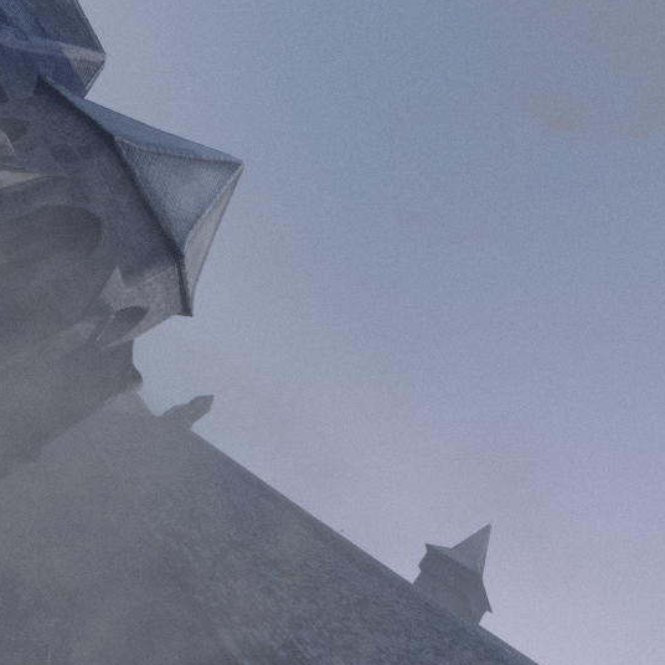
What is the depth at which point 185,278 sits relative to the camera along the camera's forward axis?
10.8 m

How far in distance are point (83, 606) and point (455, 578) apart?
2283 cm

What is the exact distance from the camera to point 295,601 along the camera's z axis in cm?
1351

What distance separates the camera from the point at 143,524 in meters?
16.5

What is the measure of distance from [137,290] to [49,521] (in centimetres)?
1431

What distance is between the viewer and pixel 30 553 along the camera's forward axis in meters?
11.8

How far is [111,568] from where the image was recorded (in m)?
15.2

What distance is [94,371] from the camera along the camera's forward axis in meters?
10.7

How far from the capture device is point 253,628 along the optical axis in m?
11.6

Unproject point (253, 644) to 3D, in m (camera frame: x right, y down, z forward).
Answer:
(-2.24, 8.82, 10.98)

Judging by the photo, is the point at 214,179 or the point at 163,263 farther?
the point at 214,179

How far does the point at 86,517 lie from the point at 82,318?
1564cm

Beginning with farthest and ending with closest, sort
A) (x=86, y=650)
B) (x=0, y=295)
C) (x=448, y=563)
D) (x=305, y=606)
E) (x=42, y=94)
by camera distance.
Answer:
(x=448, y=563) > (x=305, y=606) > (x=86, y=650) > (x=42, y=94) > (x=0, y=295)

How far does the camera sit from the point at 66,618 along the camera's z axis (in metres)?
10.6

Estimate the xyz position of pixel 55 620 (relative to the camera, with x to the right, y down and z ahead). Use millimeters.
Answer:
(-7257, 7545, 10152)

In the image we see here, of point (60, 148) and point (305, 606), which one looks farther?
point (305, 606)

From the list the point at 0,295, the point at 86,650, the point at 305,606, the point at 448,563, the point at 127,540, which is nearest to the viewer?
the point at 0,295

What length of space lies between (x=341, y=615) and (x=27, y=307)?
1323cm

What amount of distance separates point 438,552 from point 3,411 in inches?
1123

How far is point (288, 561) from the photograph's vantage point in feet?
53.8

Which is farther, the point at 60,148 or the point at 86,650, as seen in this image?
the point at 86,650

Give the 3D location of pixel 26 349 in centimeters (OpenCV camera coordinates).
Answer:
(-585, 33, 755)

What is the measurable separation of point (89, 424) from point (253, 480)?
13870 millimetres
